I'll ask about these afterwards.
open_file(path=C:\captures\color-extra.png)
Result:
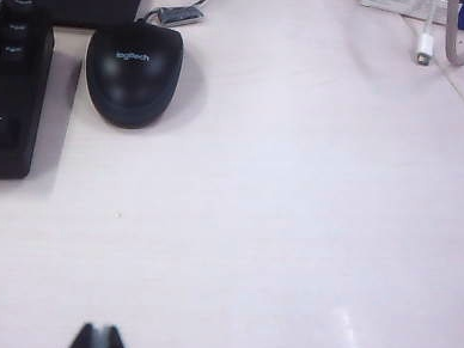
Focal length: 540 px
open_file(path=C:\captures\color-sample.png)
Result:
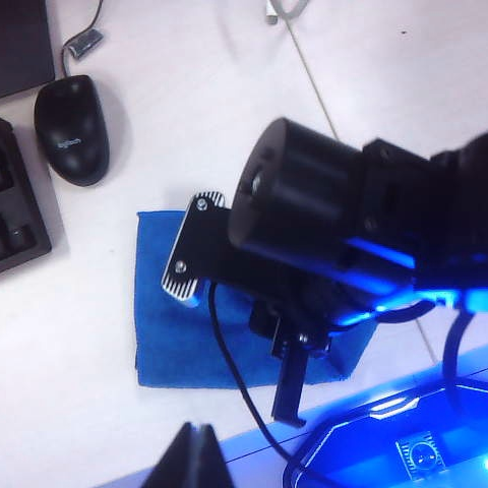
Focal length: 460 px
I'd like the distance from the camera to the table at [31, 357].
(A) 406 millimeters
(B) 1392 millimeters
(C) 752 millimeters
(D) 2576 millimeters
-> (A)
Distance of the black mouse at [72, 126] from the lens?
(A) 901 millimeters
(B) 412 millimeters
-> (B)
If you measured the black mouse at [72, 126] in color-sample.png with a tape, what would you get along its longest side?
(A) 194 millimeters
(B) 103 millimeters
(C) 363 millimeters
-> (B)
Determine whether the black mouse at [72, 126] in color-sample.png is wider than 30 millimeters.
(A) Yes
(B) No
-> (A)
